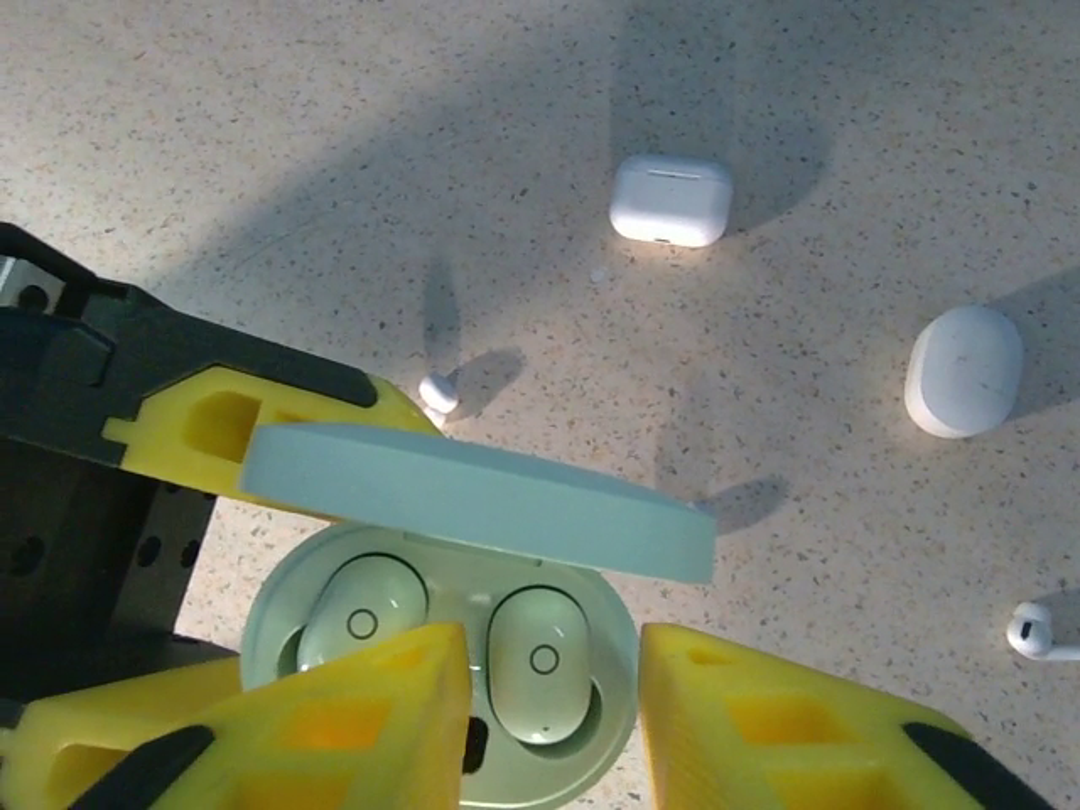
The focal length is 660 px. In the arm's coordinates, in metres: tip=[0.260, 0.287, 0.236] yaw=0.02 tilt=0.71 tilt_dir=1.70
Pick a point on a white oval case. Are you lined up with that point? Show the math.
White oval case: at (962, 372)
Spot straight below the gripper: (552, 657)
Offset right in the picture ≈ 0.163 m
Offset up in the picture ≈ 0.096 m
Picture right, in the arm's axes = (cos(yaw), sin(yaw)) = (cos(0.02), sin(0.02)) = (1.000, 0.020)
Picture up, in the arm's axes = (-sin(yaw), cos(yaw)) = (-0.020, 1.000)
Move = offset right · picture right + offset up · picture up = 0.163 · (1.000, 0.020) + 0.096 · (-0.020, 1.000) = (0.161, 0.099) m
Target = tip + move = (0.260, 0.287) + (0.161, 0.099) = (0.421, 0.386) m
Length of the move = √(0.161² + 0.099²) = 0.189 m
Lined up (within 0.02 m)? 0.189 ≥ 0.02, so no
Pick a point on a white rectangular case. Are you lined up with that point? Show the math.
White rectangular case: at (670, 199)
Spot straight below the gripper: (552, 657)
Offset right in the picture ≈ 0.043 m
Offset up in the picture ≈ 0.191 m
Picture right, in the arm's axes = (cos(yaw), sin(yaw)) = (cos(0.02), sin(0.02)) = (1.000, 0.020)
Picture up, in the arm's axes = (-sin(yaw), cos(yaw)) = (-0.020, 1.000)
Move = offset right · picture right + offset up · picture up = 0.043 · (1.000, 0.020) + 0.191 · (-0.020, 1.000) = (0.039, 0.192) m
Target = tip + move = (0.260, 0.287) + (0.039, 0.192) = (0.299, 0.479) m
Length of the move = √(0.039² + 0.192²) = 0.196 m
Lined up (within 0.02 m)? 0.196 ≥ 0.02, so no
